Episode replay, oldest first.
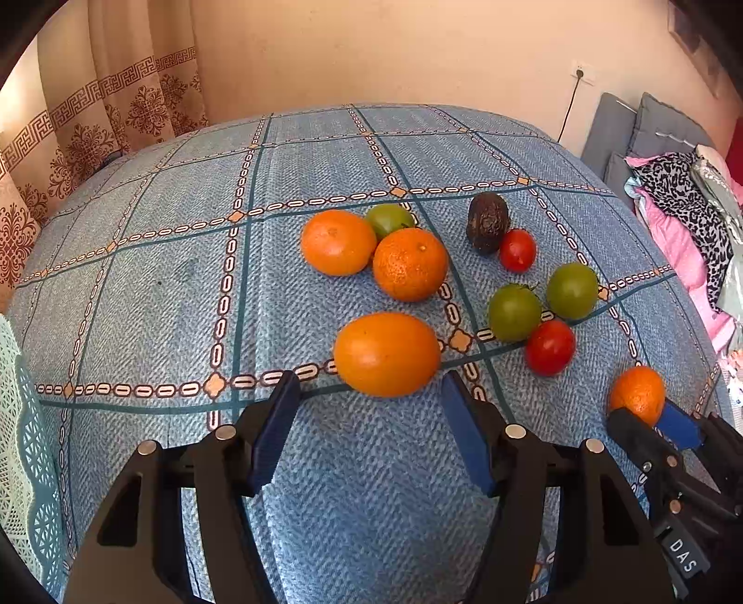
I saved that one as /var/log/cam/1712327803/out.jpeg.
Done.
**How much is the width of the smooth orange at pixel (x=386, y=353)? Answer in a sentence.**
To fit around the smooth orange at pixel (x=386, y=353), the fingers should spread 4.4 cm.

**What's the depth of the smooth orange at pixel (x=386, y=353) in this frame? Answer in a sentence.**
Along the camera's viewing axis, the smooth orange at pixel (x=386, y=353) is 10.7 cm out.

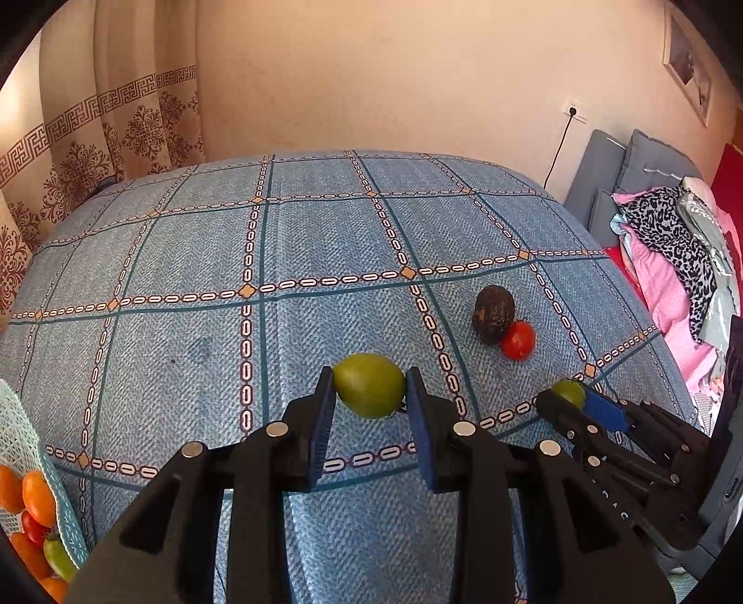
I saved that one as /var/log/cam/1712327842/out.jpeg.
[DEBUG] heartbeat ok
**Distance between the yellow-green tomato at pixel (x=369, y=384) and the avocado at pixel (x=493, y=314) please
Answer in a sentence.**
Measured in 3D, the distance from the yellow-green tomato at pixel (x=369, y=384) to the avocado at pixel (x=493, y=314) is 10.9 cm.

